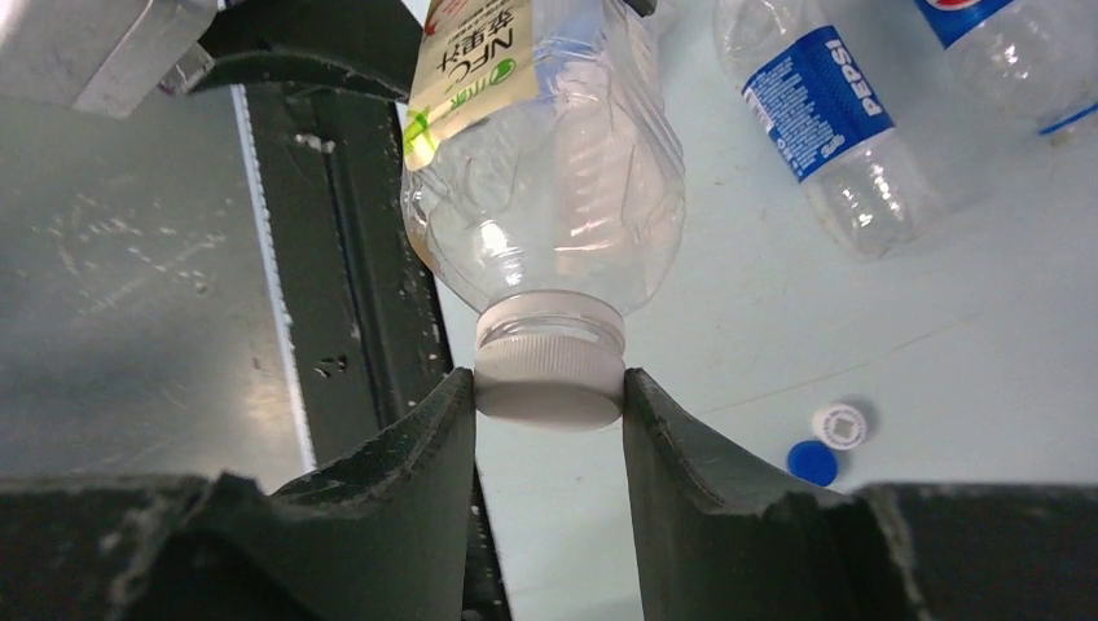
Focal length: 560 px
Query: If every pixel's x were replaced by width minus x, which side would the white cap at pixel 843,424 land on, right or left?
A. left
B. right
Result: A
Query: Within the frame, could more equal-width items be lined up side by side to the right of the blue cap at pixel 811,461 than to its left?
A. yes
B. no
Result: B
Query: Scanning the photo from its left edge to its right, does the centre come after or before the white cap at pixel 843,424?
A. after
B. before
Result: B
Query: If the robot turns its camera a little to the left, does the blue-labelled Pepsi bottle at pixel 829,117 move toward the middle of the view?
A. yes
B. no
Result: B
